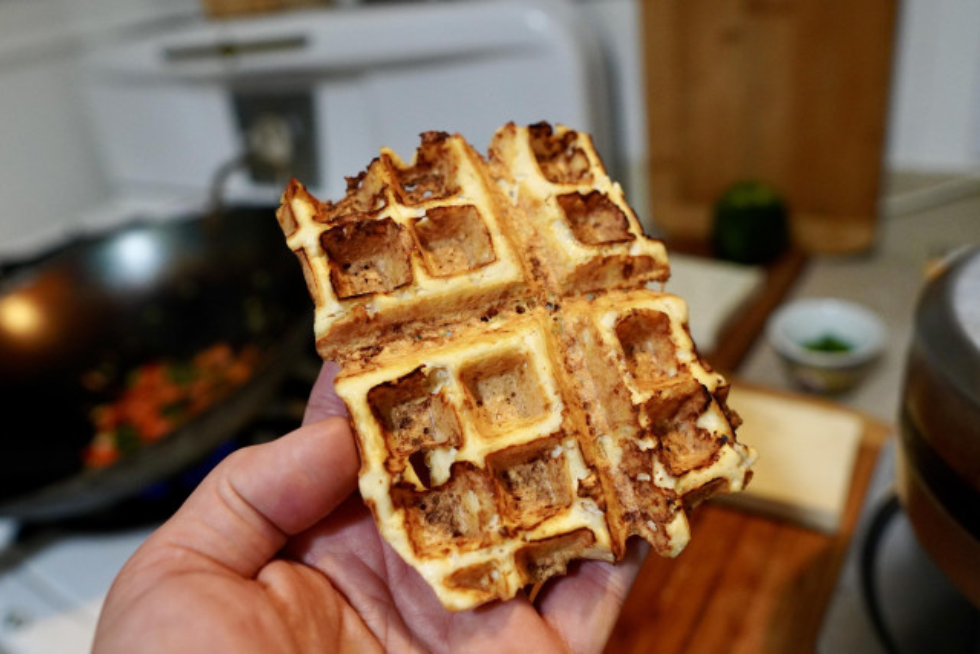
narrower than 0.2 m, the small white bowl?
yes
